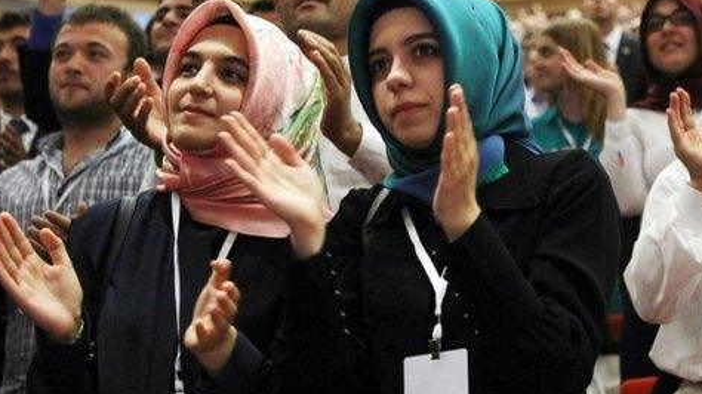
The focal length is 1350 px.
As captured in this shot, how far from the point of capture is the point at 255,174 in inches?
74.4

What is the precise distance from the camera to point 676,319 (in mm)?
2553

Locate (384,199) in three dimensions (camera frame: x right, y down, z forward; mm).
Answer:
(51, 3, 2060)

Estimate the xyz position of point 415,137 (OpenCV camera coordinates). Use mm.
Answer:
(95, -88, 1988)

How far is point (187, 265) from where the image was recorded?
212 centimetres

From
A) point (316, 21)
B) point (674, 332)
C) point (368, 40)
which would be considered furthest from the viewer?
point (316, 21)

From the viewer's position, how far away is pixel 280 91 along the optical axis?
219 cm

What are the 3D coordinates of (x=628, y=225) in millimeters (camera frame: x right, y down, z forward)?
(759, 79, 3684)

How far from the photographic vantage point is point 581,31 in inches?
167

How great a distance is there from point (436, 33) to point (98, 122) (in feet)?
4.96

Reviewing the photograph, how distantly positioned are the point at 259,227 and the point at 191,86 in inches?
9.9

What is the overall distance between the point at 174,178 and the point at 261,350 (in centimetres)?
33

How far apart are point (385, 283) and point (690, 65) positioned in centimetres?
210

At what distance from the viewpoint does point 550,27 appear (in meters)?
4.41

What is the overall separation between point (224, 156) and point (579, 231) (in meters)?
0.59

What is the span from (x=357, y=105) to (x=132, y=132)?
1.88ft

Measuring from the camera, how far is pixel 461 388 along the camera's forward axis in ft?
5.99

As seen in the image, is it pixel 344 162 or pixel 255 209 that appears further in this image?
pixel 344 162

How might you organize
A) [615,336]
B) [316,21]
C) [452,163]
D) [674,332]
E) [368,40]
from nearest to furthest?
[452,163]
[368,40]
[674,332]
[316,21]
[615,336]

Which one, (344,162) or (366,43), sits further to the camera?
(344,162)

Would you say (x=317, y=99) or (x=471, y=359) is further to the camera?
(x=317, y=99)

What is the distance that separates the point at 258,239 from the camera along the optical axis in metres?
2.14

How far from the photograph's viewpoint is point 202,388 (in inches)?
80.0
